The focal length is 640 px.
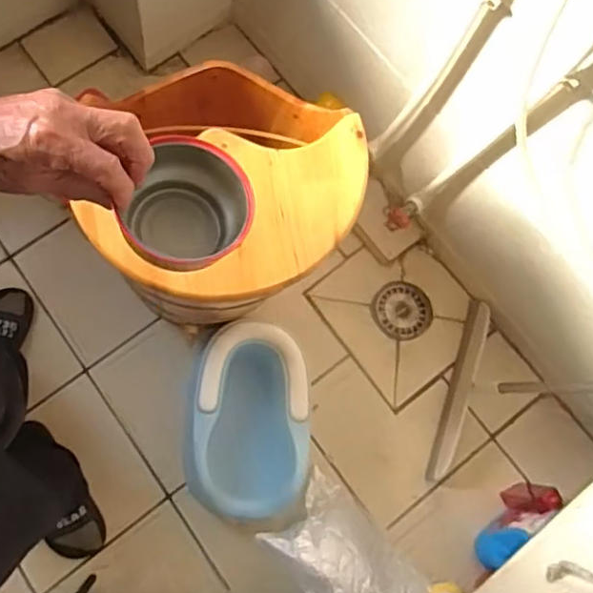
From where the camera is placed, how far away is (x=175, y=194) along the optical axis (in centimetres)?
49.2

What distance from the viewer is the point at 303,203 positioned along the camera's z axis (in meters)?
0.835

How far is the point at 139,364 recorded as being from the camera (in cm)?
132.9

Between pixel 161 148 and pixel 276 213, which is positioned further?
pixel 276 213

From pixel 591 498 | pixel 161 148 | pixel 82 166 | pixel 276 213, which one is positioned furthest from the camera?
pixel 591 498

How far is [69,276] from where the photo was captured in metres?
1.346

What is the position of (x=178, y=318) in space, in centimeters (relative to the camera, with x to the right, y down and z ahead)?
(-23.7, 4.1, 126.1)

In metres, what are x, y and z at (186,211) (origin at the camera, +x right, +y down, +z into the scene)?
(-0.088, -0.068, 0.494)

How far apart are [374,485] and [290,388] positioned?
0.287 meters

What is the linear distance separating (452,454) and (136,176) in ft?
3.642

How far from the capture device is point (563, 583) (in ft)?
3.033

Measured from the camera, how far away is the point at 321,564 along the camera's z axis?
1176 millimetres

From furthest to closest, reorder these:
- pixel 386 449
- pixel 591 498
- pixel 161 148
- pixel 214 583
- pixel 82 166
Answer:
pixel 386 449 > pixel 214 583 > pixel 591 498 > pixel 161 148 > pixel 82 166

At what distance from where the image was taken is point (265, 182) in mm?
827

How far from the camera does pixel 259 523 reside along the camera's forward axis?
1.278 meters

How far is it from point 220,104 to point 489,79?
0.520m

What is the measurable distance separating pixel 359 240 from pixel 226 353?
1.347ft

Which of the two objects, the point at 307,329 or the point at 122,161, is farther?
the point at 307,329

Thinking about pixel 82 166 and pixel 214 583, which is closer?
pixel 82 166

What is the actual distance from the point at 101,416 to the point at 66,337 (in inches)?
7.02

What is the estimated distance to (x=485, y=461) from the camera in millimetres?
1402

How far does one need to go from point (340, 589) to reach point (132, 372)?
0.544 meters

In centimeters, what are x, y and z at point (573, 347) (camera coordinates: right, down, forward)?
(51.3, 8.6, 134.3)
